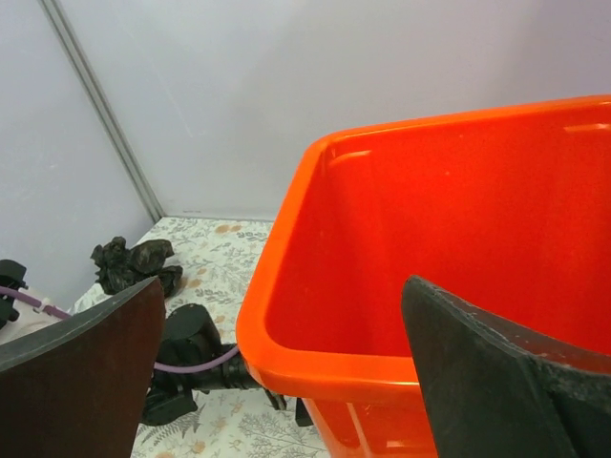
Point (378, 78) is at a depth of 75.5 cm.
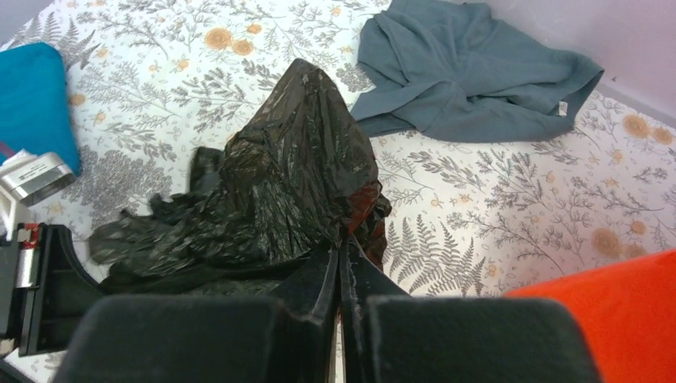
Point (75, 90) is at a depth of 46.6 cm.
